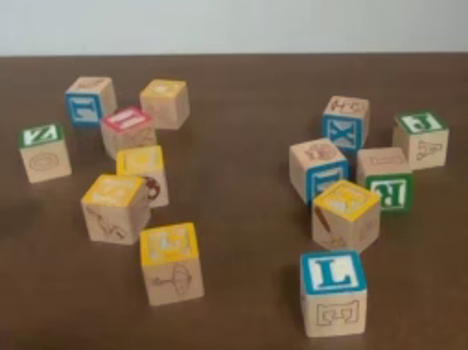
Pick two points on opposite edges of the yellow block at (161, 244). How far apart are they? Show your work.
True size ≈ 3.0 cm
Endpoints: (141, 248), (195, 240)
Size in pixels = √((195 - 141)² + (248 - 240)²) = 55 px
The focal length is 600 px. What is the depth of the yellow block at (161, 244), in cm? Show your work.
Distance = focal length × true size / size in pixels = 600 × 3.0 / 55 = 32.7 cm
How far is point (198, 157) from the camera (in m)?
0.469
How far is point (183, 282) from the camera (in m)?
0.330
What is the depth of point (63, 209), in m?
0.416
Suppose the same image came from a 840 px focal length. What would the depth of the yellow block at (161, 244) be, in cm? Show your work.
Distance = focal length × true size / size in pixels = 840 × 3.0 / 55 = 45.8 cm
